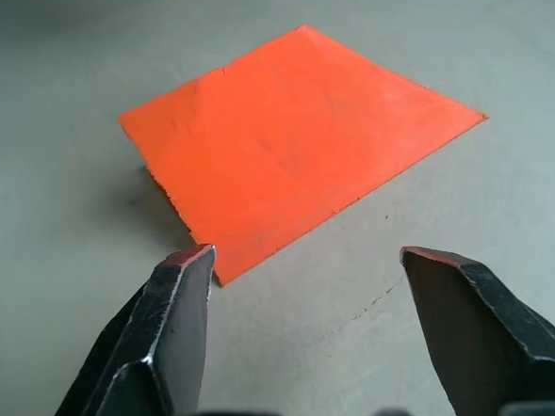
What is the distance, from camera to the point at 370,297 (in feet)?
0.435

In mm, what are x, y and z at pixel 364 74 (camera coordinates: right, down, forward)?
(41, -64, 175)

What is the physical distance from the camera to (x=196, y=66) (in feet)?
0.665

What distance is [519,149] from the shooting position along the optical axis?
0.509ft

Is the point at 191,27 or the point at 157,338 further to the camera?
the point at 191,27

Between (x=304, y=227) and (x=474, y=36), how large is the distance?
143 mm

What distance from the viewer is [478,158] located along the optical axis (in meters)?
0.155

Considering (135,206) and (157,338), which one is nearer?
(157,338)

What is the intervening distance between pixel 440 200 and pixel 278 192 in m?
0.066

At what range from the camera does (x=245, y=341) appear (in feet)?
0.429

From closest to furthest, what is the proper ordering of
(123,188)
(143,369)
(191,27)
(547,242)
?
(143,369), (547,242), (123,188), (191,27)

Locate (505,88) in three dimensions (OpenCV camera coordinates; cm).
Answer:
(10.9, -5.7, 17.1)

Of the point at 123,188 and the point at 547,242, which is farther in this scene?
the point at 123,188

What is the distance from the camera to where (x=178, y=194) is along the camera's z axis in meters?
0.139

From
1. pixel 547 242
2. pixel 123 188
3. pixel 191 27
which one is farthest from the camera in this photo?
pixel 191 27

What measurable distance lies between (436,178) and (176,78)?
0.142 meters

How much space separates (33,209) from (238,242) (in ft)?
0.324

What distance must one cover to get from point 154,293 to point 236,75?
12.2 cm

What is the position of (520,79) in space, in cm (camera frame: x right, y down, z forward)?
(11.7, -6.2, 17.3)

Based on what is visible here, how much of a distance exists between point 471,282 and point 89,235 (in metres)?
0.145

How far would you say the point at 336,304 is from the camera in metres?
0.133

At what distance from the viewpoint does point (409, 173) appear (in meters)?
0.156

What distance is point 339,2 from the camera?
8.36 inches
